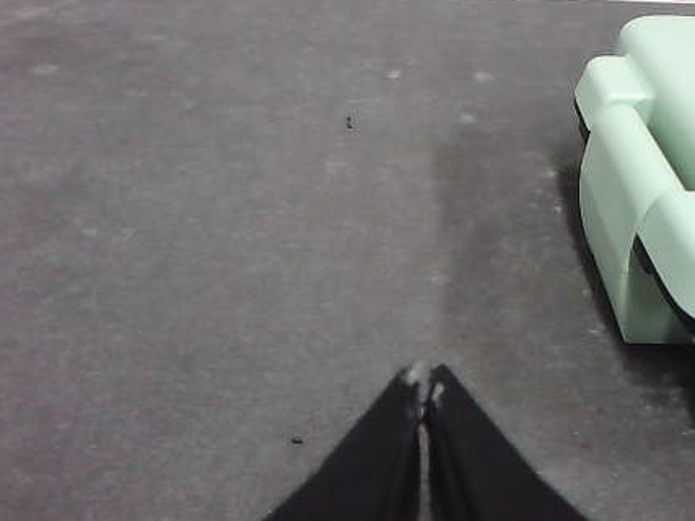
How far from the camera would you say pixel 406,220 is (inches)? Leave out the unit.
14.6
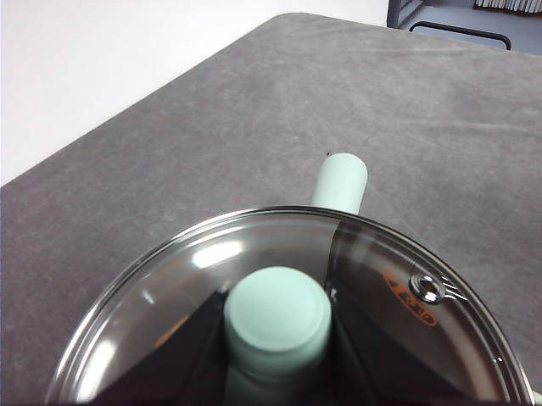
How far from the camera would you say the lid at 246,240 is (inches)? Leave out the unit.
7.5
